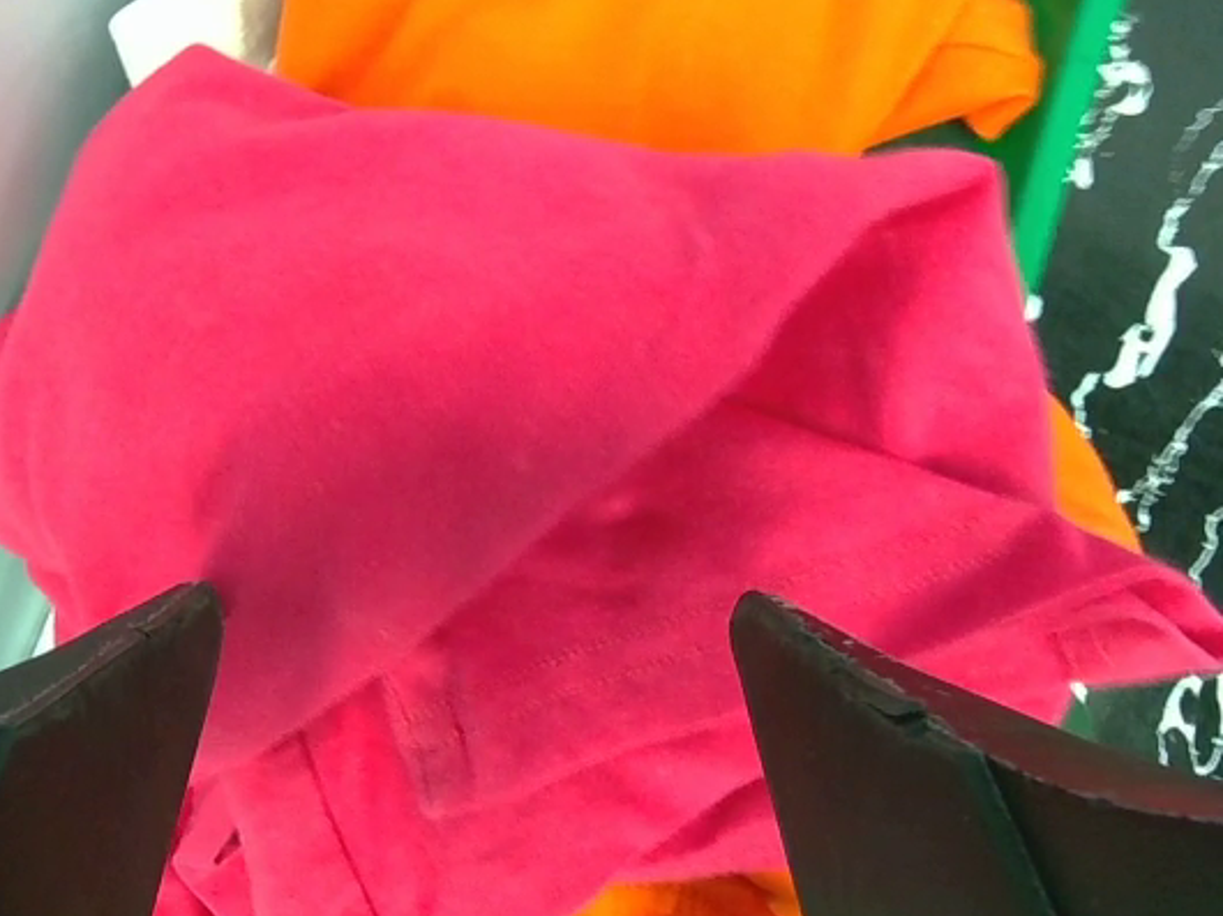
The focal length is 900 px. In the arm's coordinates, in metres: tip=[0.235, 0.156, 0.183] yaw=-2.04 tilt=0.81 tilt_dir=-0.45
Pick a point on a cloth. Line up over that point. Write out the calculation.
Cloth: pixel (481, 398)
Spot straight below the gripper: (477, 604)
Gap right in the image ~ 0.000 m
Gap up in the image ~ 0.035 m
Image right, in the arm's axes = (cos(yaw), sin(yaw)) = (cos(-2.04), sin(-2.04)) = (-0.452, -0.892)
Image up, in the arm's axes = (-sin(yaw), cos(yaw)) = (0.892, -0.452)
Move = gap right * image right + gap up * image up = 0.000 * (-0.452, -0.892) + 0.035 * (0.892, -0.452) = (0.031, -0.016) m
Goal = tip + move = (0.235, 0.156) + (0.031, -0.016) = (0.266, 0.140) m
Distance to move = sqrt(0.031**2 + (-0.016)**2) = 0.035 m
Lined up to begin with (within 0.02 m)? 0.035 >= 0.02, so no
